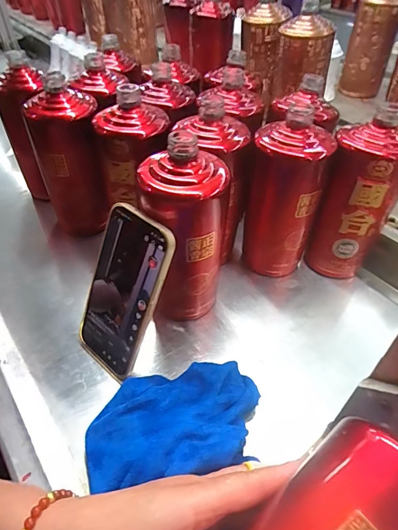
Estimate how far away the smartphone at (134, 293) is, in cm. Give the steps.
Edge pixels: (148, 216), (105, 370)
True size across the view: about 15.2 cm
Size in pixels = sqrt((148 - 105)^2 + (370 - 216)^2) = 160 px
Focal length: about 360 px
Distance = focal length * true size / size in pixels = 360 * 15.2 / 160 = 34.2 cm
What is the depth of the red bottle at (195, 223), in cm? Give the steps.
Edge pixels: (182, 131), (182, 321)
True size across the view: about 19.2 cm
Size in pixels = 321 - 131 = 190 px
Distance = focal length * true size / size in pixels = 360 * 19.2 / 190 = 36.4 cm
